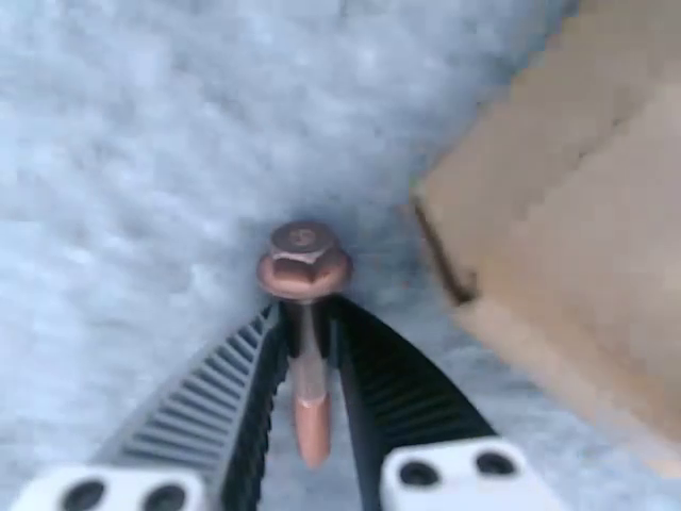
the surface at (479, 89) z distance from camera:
99 millimeters.
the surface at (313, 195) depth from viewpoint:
110 millimeters.
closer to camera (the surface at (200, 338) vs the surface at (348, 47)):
The surface at (348, 47).
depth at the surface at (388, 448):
82 millimeters.
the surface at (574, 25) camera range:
95 millimeters.
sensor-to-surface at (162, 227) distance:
116 millimeters.
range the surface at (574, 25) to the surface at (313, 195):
63 millimeters.
